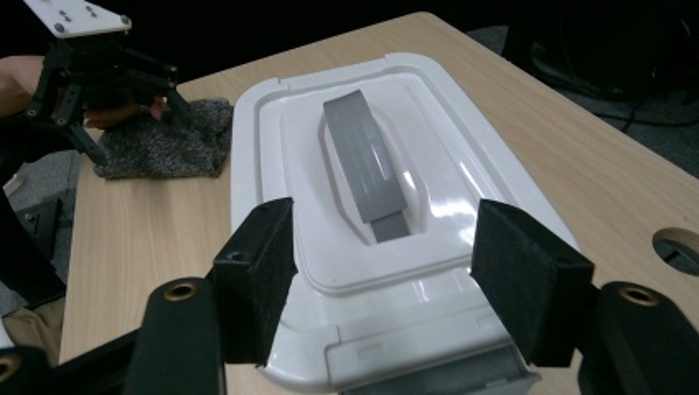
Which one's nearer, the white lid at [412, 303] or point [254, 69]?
the white lid at [412, 303]
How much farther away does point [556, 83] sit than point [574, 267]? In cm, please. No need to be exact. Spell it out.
one hundred forty-nine centimetres
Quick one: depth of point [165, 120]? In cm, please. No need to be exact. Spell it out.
forty-four centimetres
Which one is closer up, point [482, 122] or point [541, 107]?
point [482, 122]
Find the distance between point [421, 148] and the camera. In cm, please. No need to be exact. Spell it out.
twenty-three centimetres
